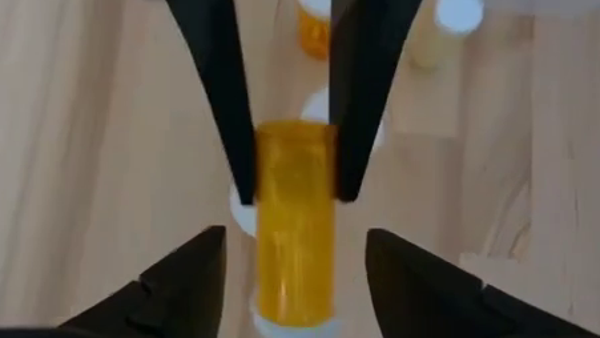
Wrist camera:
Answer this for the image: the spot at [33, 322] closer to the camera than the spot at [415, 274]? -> No.
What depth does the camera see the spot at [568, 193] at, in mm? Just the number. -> 304
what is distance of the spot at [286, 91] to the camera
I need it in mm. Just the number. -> 307
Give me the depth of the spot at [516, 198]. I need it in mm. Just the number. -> 302
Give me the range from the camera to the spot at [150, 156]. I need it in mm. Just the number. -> 295
